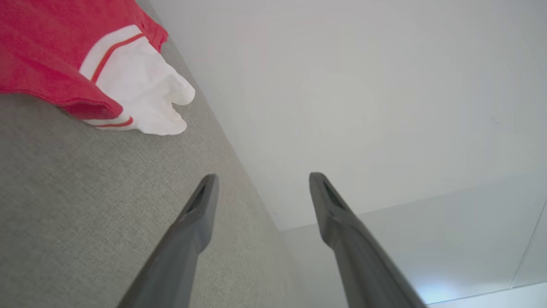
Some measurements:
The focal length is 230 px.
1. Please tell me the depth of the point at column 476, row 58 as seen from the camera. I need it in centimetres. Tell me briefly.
52.2 cm or so.
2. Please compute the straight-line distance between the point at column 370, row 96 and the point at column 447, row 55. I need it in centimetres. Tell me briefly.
18.1 cm or so.
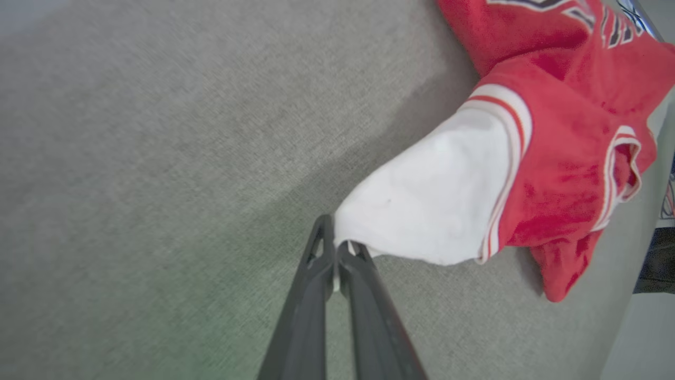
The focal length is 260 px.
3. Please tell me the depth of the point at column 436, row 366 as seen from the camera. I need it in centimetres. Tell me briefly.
16.1 cm or so.
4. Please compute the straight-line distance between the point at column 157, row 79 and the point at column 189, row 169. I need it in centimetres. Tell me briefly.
5.7 cm or so.
